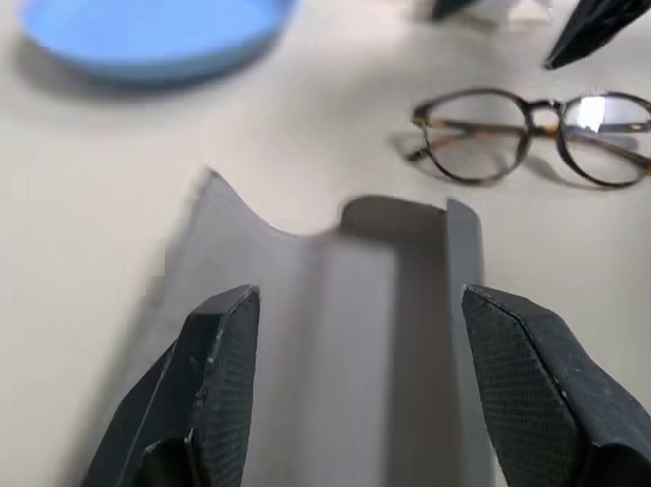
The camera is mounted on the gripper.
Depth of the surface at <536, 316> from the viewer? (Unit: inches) 3.0 inches
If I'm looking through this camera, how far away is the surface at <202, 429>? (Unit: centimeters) 6.1 centimeters
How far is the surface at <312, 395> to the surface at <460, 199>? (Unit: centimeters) 11.9 centimeters
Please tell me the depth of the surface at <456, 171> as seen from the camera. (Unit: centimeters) 24.0 centimeters
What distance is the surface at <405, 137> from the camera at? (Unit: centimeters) 25.8 centimeters
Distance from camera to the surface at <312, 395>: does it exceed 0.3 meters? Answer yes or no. no
